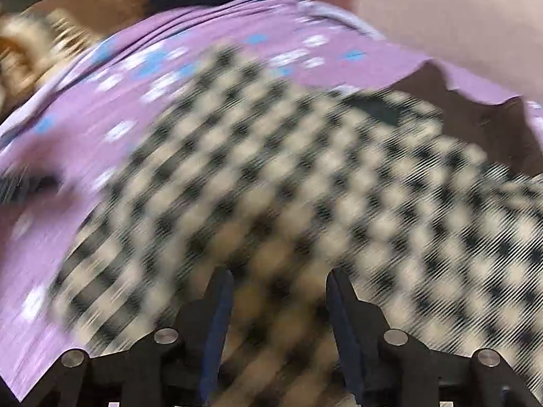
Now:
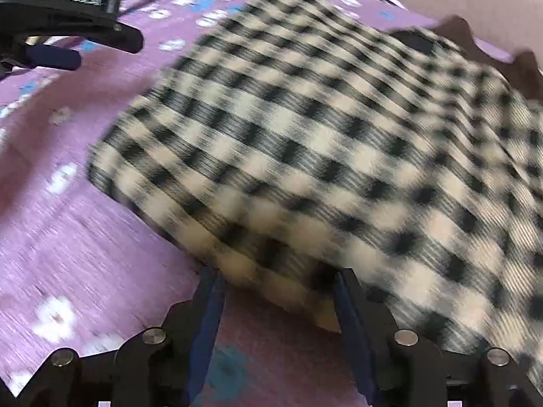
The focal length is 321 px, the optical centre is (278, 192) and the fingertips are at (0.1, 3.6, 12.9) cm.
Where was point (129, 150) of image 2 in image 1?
[86, 285]
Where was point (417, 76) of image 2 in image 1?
[377, 165]
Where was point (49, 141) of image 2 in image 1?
[16, 256]
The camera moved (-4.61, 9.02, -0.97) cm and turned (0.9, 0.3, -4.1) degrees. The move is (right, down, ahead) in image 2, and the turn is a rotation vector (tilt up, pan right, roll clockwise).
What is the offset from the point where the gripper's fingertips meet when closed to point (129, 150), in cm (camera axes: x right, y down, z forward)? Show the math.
In image 1: (86, 285)
Lens distortion: too large to triangulate
Depth: about 18.7 cm
Right of the camera: about -9.5 cm
Down from the camera: about -2.7 cm
Offset = (right, down, depth) - fingertips = (-9.5, -2.7, 18.7) - (0.1, 3.6, 12.9) = (-9.6, -6.3, 5.8) cm
Between the fingers? no
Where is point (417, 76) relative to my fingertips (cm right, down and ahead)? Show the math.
In image 1: (377, 165)
Lens distortion: too large to triangulate
Depth: about 23.9 cm
Right of the camera: about 11.7 cm
Down from the camera: about -9.8 cm
Offset = (right, down, depth) - fingertips = (11.7, -9.8, 23.9) - (0.1, 3.6, 12.9) = (11.6, -13.4, 11.0) cm
Between the fingers? no
